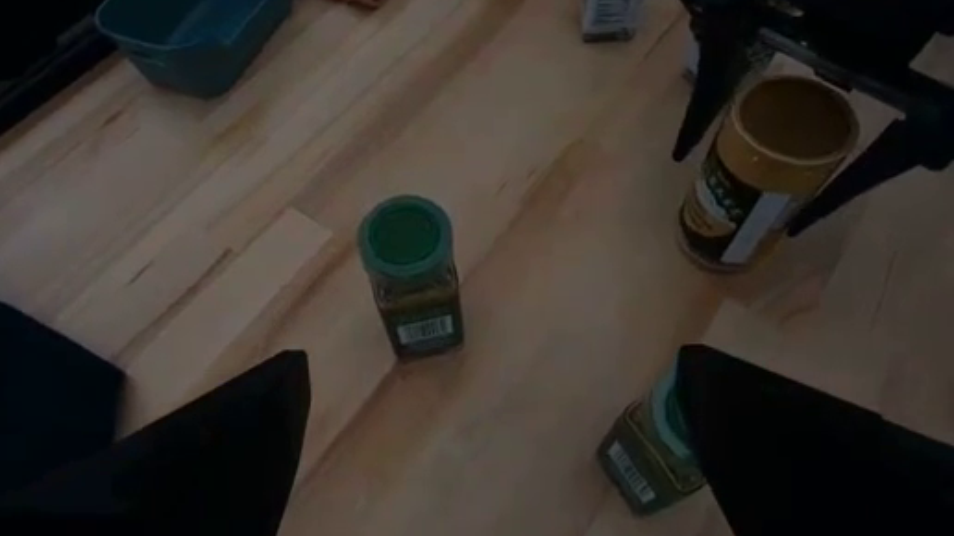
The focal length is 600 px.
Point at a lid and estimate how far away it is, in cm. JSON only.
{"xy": [405, 231], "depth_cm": 28.4}
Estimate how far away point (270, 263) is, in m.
0.405
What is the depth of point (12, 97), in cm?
48.1
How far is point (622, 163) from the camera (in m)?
0.423
